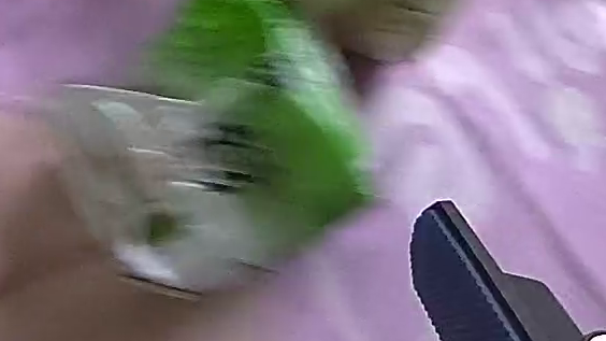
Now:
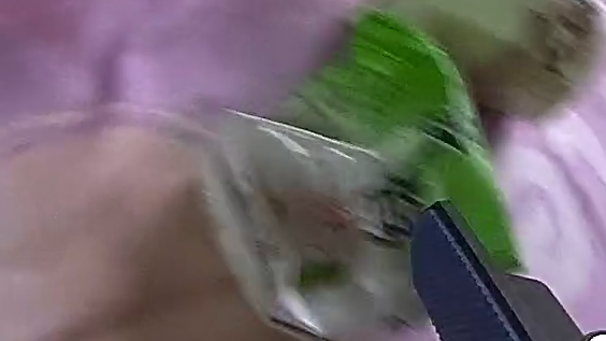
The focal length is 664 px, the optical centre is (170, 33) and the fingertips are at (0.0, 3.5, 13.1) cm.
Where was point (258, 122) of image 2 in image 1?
[97, 90]
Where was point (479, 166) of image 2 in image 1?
[310, 106]
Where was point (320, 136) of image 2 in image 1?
[152, 96]
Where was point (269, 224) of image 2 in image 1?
[116, 186]
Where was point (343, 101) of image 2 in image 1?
[174, 61]
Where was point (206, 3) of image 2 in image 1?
out of view
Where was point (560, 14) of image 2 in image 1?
out of view
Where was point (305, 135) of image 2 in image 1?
[138, 96]
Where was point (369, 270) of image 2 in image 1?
[212, 217]
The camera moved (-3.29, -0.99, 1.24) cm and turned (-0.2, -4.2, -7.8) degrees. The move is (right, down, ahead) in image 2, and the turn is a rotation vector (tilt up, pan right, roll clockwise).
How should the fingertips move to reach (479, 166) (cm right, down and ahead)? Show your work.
In image 1: (310, 106)
Lens distortion: too large to triangulate
Depth ≈ 15.4 cm
Right of the camera ≈ 7.9 cm
Down from the camera ≈ 3.4 cm
From the fingertips = (right, down, depth) - fingertips = (7.9, 3.4, 15.4) - (0.0, 3.5, 13.1) = (7.9, -0.1, 2.3) cm
Between the fingers? no
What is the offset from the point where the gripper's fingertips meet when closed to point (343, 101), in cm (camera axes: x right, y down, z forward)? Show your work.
In image 1: (174, 61)
Lens distortion: small
With the camera's turn undone = (174, 61) rotated by (0.2, 4.2, 7.8) degrees = (219, 62)
Disparity in x = 219 - 343 = -124 px
Pixels from centre = 219 - 170 = 49 px
Depth = (focal length × move right - pixels from centre × move ahead) / disparity = (664 × (-3.29) - 49 × 1.24) / (-124) = (-2184.56 - 60.76) / (-124) = -2245.32 / (-124) = 18.1 cm
Right of the camera = (x - centre x) × depth / focal length = (343 - 170) × 18.1 / 664 = 4.7 cm
Down from the camera = (y - centre y) × depth / focal length = (101 - 33) × 18.1 / 664 = 1.9 cm
From the fingertips = (right, down, depth) - fingertips = (4.7, 1.9, 18.1) - (0.0, 3.5, 13.1) = (4.7, -1.6, 5.0) cm
Between the fingers? no
